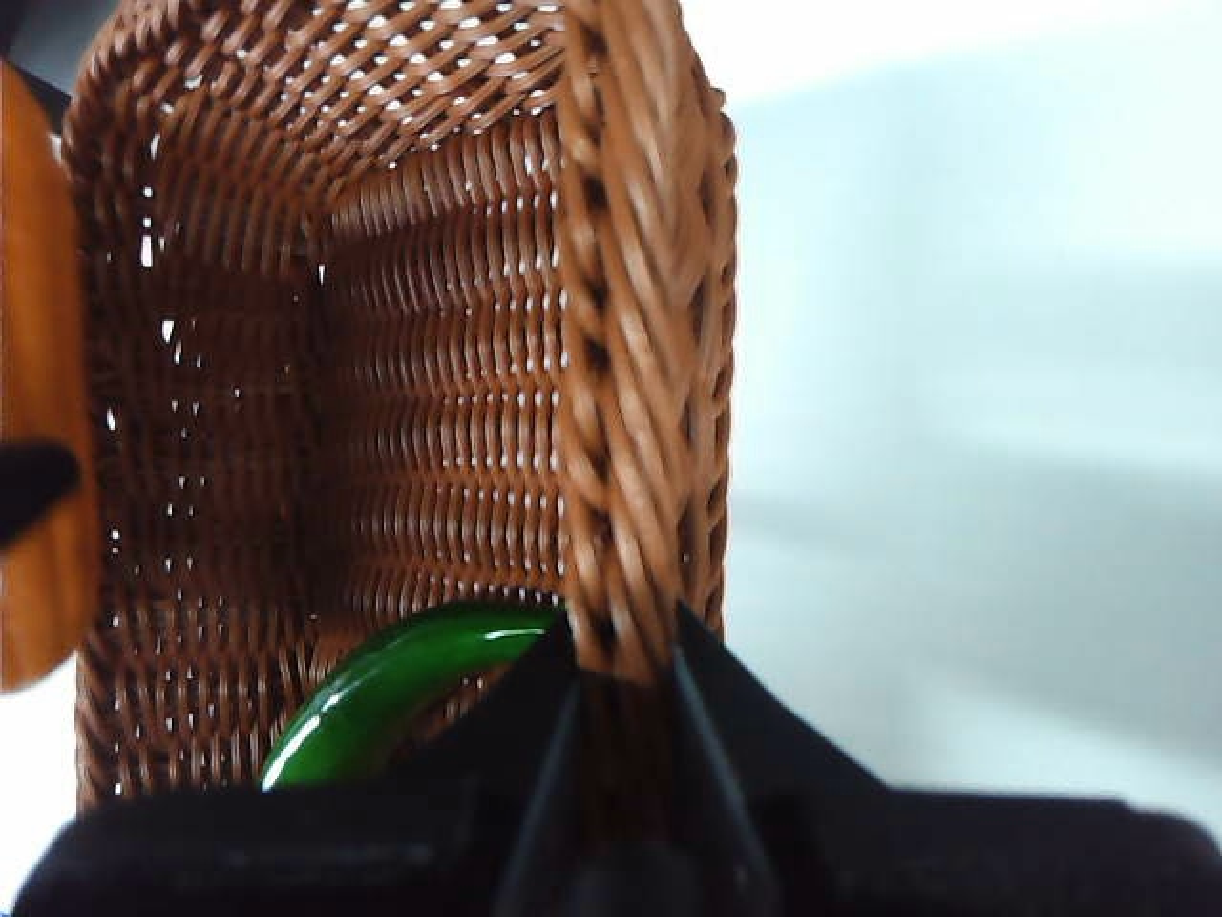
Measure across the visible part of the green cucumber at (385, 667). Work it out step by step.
Actual span ≈ 2.0 cm
Edge pixels: (365, 642), (421, 714)
Apparent span = √((421 − 365)² + (714 − 642)²) = 91 px
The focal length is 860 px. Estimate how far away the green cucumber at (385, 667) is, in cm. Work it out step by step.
Depth = focal length × actual span ÷ apparent span = 860 × 2.0 ÷ 91 = 18.9 cm
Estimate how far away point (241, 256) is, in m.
0.248
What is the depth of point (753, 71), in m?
0.327
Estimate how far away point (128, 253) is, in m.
0.229
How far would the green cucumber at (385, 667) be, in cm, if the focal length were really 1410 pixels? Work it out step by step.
Depth = focal length × actual span ÷ apparent span = 1410 × 2.0 ÷ 91 = 31.0 cm
